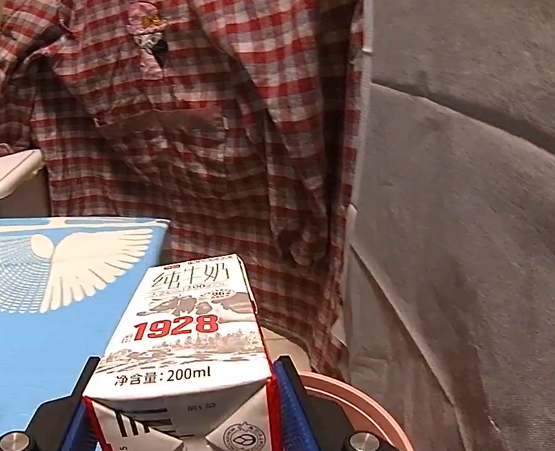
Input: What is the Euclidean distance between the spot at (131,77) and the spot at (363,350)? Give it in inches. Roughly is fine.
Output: 25
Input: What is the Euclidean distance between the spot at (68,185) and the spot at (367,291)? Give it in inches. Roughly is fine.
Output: 28
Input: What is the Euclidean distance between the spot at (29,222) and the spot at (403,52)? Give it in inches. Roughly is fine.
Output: 21
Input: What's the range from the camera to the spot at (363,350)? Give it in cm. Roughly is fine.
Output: 43
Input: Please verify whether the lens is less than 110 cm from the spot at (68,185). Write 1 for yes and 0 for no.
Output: 1
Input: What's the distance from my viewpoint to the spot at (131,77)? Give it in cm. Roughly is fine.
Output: 70
